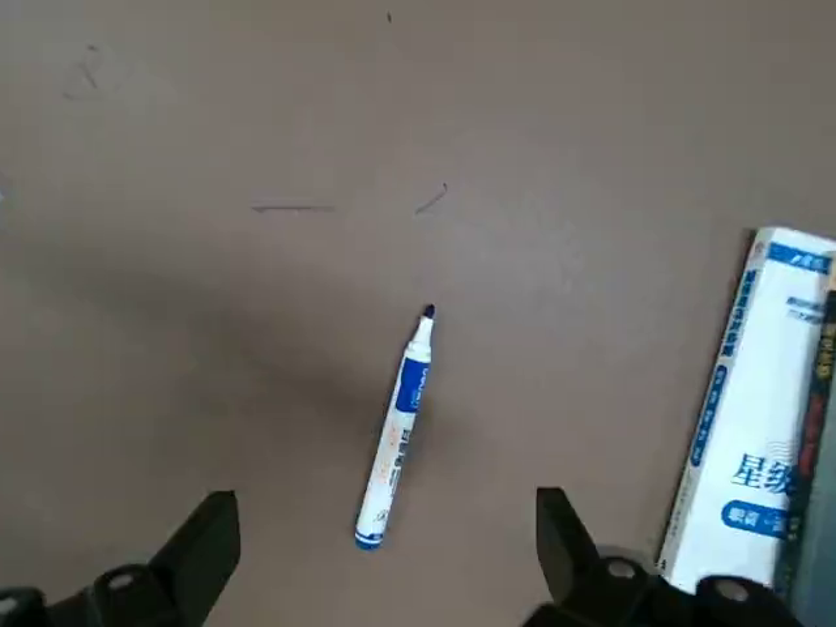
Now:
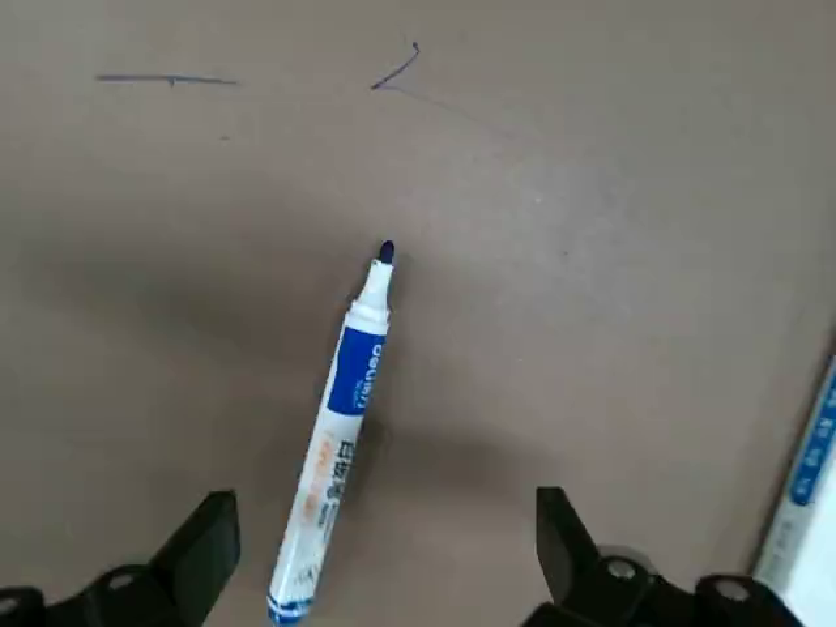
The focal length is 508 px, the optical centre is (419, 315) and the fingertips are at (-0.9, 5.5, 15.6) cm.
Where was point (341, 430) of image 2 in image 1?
[402, 422]
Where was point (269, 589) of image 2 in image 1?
[356, 527]
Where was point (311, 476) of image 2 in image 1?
[384, 450]
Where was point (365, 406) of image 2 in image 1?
[417, 407]
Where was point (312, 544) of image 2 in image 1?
[385, 495]
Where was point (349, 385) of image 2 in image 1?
[408, 394]
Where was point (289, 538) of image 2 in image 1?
[369, 492]
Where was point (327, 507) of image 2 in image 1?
[394, 471]
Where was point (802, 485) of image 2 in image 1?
[696, 453]
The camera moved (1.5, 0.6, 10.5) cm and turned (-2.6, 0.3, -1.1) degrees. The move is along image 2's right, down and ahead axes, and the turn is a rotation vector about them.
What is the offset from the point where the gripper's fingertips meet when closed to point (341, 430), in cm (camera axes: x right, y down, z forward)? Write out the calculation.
In image 1: (402, 422)
Lens distortion: small
Corrected for the turn = (402, 422) rotated by (2.6, -0.3, 1.1) degrees = (398, 398)
Shift in x = 398 - 341 = 57 px
Pixels from centre = 398 - 419 = -21 px
Depth = (focal length * move right - pixels from centre * move ahead) / shift = (508 * 1.5 - (-21) * 10.5) / 57 = (762 - (-220.5)) / 57 = 982.5 / 57 = 17.2 cm
Right of the camera = (x - centre x) * depth / focal length = (341 - 419) * 17.2 / 508 = -2.6 cm
Down from the camera = (y - centre y) * depth / focal length = (430 - 315) * 17.2 / 508 = 3.9 cm
Offset = (right, down, depth) - fingertips = (-2.6, 3.9, 17.2) - (-0.9, 5.5, 15.6) = (-1.7, -1.6, 1.6) cm
Between the fingers? no
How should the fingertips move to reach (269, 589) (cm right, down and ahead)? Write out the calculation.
In image 1: (356, 527)
Lens distortion: small
Corrected for the turn = (356, 527) rotated by (2.6, -0.3, 1.1) degrees = (351, 499)
Shift in y = 499 - 589 = -90 px
Pixels from centre = 499 - 315 = 184 px
Depth = (focal length * move down - pixels from centre * move ahead) / shift = (508 * 0.6 - 184 * 10.5) / (-90) = (304.8 - 1932) / (-90) = -1627.2 / (-90) = 18.1 cm
Right of the camera = (x - centre x) * depth / focal length = (269 - 419) * 18.1 / 508 = -5.3 cm
Down from the camera = (y - centre y) * depth / focal length = (589 - 315) * 18.1 / 508 = 9.8 cm
Offset = (right, down, depth) - fingertips = (-5.3, 9.8, 18.1) - (-0.9, 5.5, 15.6) = (-4.4, 4.3, 2.5) cm
Between the fingers? no
